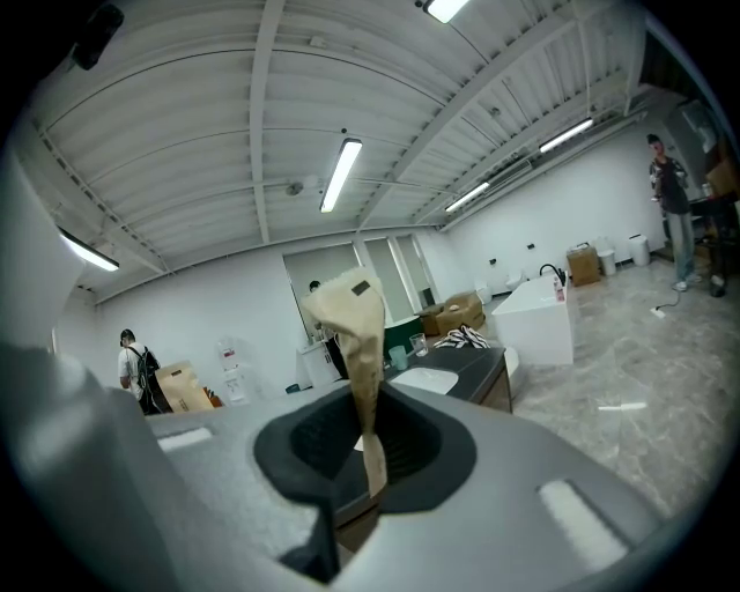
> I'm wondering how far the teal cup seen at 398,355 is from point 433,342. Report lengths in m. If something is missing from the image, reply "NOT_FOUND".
Somewhere around 2.65 m.
